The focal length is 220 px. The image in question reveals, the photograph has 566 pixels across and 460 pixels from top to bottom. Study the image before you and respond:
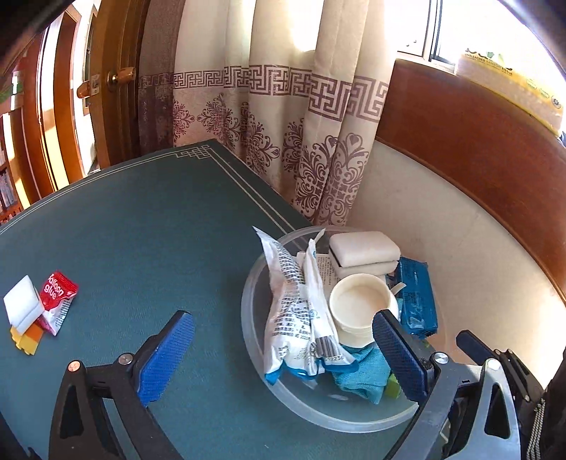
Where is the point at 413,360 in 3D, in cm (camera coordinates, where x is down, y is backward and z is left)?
(4.4, -6.7, -5.1)

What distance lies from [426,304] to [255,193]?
29.3 cm

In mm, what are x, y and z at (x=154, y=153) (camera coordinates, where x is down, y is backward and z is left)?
(-224, -410, 305)

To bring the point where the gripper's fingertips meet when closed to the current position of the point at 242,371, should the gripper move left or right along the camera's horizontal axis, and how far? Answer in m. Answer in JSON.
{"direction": "left", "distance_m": 0.036}

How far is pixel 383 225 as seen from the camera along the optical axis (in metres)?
0.28

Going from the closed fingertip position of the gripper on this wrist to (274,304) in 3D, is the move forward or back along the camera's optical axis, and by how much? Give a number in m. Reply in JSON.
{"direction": "forward", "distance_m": 0.026}

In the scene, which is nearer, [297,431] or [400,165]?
[297,431]

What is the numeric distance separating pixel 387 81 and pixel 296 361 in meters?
0.28

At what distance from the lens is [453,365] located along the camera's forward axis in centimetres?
5.7

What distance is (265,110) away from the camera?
0.28 meters

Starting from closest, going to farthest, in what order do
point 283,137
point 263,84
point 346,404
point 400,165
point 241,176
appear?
point 346,404 → point 400,165 → point 263,84 → point 283,137 → point 241,176

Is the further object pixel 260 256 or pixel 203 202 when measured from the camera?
pixel 203 202

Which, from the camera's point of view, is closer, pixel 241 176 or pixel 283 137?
pixel 283 137

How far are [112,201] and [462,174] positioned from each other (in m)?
0.49

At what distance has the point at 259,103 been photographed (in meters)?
0.27

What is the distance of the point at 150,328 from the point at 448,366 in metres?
0.23

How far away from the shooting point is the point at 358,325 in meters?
0.15

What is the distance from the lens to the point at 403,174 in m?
0.22

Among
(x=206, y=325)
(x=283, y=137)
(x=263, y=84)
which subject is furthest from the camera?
(x=283, y=137)

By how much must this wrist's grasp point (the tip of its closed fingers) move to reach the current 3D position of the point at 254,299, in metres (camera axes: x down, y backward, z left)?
(0.007, -0.045, 0.025)

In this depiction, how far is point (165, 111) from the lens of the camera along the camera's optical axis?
596 mm

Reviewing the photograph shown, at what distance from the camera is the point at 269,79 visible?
0.24 metres

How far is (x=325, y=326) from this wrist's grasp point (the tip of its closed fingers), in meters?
0.03

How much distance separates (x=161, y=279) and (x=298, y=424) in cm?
19.9

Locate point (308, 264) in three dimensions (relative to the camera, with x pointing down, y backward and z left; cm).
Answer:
(1.2, -17.6, -1.9)

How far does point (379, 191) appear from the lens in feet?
0.85

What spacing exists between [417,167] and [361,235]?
10.9cm
